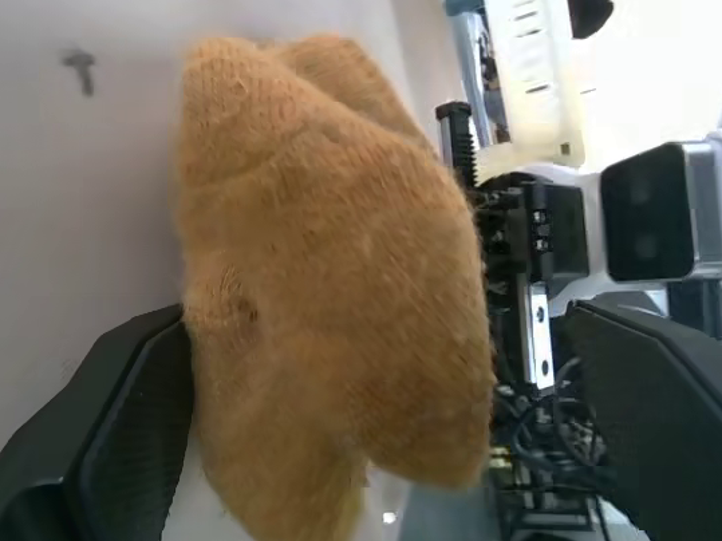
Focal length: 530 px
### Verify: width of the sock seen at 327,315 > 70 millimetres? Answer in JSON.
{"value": false}

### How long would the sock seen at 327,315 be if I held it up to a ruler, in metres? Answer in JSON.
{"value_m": 0.09}

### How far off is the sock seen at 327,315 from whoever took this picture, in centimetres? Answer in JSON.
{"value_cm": 7}

